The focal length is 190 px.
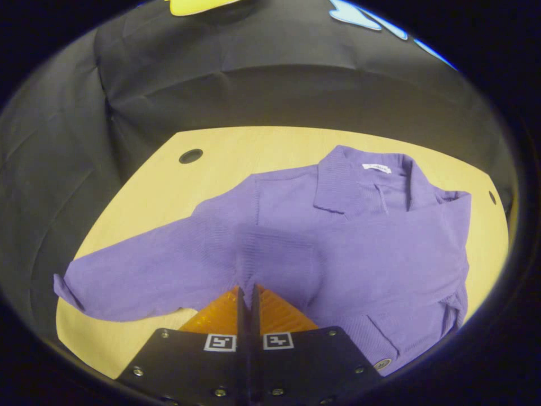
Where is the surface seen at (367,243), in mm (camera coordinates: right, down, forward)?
(114, 51, 184)

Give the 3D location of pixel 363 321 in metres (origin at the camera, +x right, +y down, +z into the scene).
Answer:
(0.095, 0.126, 0.121)

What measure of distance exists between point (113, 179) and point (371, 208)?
100.8 cm

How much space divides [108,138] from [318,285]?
95.5 cm

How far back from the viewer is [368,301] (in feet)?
0.446

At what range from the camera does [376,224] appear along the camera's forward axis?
0.658 ft

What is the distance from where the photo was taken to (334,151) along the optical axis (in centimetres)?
27.4

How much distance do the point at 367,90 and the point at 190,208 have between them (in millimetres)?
454

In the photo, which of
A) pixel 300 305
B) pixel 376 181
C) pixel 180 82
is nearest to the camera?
pixel 300 305

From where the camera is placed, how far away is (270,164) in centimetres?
31.9

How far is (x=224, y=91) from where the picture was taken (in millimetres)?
371

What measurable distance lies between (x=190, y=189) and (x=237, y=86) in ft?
1.030

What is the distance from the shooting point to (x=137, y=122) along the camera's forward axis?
1.668ft

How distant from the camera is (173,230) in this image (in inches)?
8.28

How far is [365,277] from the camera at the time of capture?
157 millimetres

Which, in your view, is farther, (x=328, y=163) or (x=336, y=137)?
(x=336, y=137)

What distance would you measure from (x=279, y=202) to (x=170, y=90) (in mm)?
516

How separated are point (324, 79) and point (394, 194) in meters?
0.299

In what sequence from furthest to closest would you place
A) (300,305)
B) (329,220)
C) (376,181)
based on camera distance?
(376,181) > (329,220) > (300,305)

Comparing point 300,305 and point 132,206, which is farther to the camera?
point 132,206

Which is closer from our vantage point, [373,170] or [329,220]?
[329,220]

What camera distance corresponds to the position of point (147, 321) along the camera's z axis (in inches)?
5.18

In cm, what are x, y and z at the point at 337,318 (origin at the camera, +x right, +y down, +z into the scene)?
(6.8, 12.1, 12.9)
